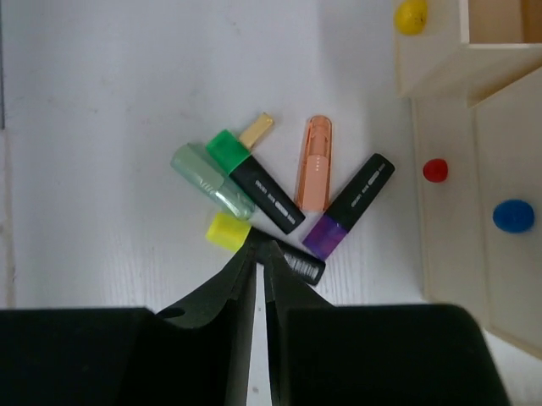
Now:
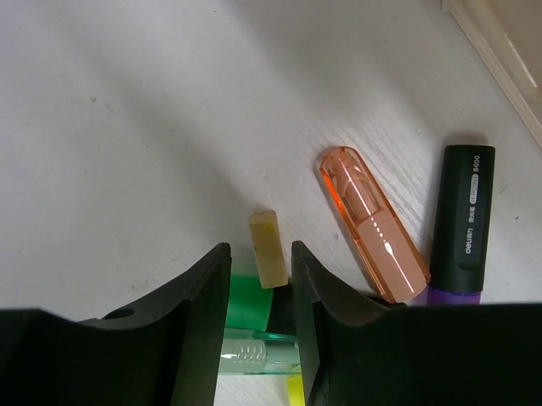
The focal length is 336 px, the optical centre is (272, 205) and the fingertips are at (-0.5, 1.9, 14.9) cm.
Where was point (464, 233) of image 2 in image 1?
[356, 194]
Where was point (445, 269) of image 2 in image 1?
[337, 208]
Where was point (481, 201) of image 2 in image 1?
[373, 186]
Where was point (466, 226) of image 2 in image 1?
[359, 192]
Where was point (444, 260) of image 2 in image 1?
[339, 203]
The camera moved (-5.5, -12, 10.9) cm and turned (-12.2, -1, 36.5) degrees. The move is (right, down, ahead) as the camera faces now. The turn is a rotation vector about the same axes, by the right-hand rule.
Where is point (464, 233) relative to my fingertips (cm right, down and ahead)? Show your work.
Match in image 1: (356, 194)
Lens distortion: small
Without the rotation = (356, 194) rotated by (12.2, 1, -36.5) degrees = (319, 72)
Parallax in y = 72 - 233 = -161 px
Pixels from centre = 72 - 205 = -133 px
Depth = (focal length · move down - pixels from centre · move ahead) / parallax = (336 · (-12) - (-133) · 10.9) / (-161) = (-4032 - (-1449.7)) / (-161) = -2582.3 / (-161) = 16.0 cm
Right of the camera = (x - centre x) · depth / focal length = (464 - 272) · 16.0 / 336 = 9.1 cm
Down from the camera = (y - centre y) · depth / focal length = (233 - 205) · 16.0 / 336 = 1.3 cm
From the fingertips = (right, down, depth) - fingertips = (9.1, 1.3, 16.0) - (-0.5, 1.9, 14.9) = (9.6, -0.6, 1.1) cm
Would the fingertips close on that exact spot? no
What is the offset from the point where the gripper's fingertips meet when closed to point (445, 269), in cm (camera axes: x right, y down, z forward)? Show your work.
Match in image 1: (337, 208)
Lens distortion: small
Without the rotation = (337, 208) rotated by (12.2, 1, -36.5) degrees = (311, 97)
Parallax in y = 97 - 269 = -172 px
Pixels from centre = 97 - 205 = -108 px
Depth = (focal length · move down - pixels from centre · move ahead) / parallax = (336 · (-12) - (-108) · 10.9) / (-172) = (-4032 - (-1177.2)) / (-172) = -2854.8 / (-172) = 16.6 cm
Right of the camera = (x - centre x) · depth / focal length = (445 - 272) · 16.6 / 336 = 8.5 cm
Down from the camera = (y - centre y) · depth / focal length = (269 - 205) · 16.6 / 336 = 3.2 cm
From the fingertips = (right, down, depth) - fingertips = (8.5, 3.2, 16.6) - (-0.5, 1.9, 14.9) = (9.0, 1.3, 1.7) cm
Would the fingertips close on that exact spot? no
